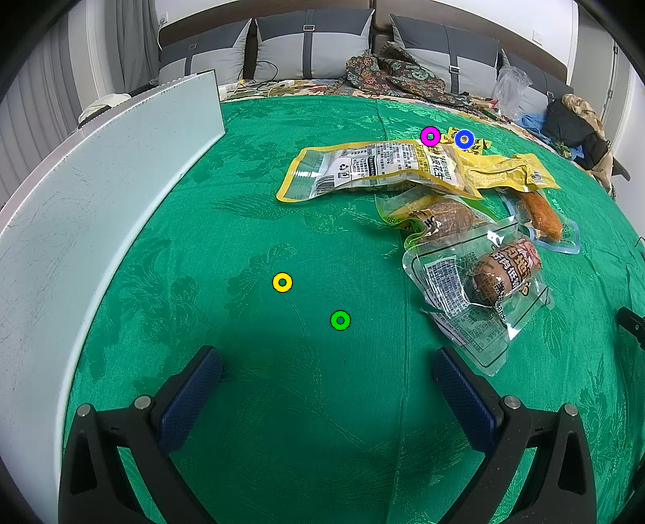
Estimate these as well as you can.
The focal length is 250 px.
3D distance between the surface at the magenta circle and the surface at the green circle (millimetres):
293
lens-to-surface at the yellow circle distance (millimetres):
138
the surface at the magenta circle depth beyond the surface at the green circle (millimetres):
151
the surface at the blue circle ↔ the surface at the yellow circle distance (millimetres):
296
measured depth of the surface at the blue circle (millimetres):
250
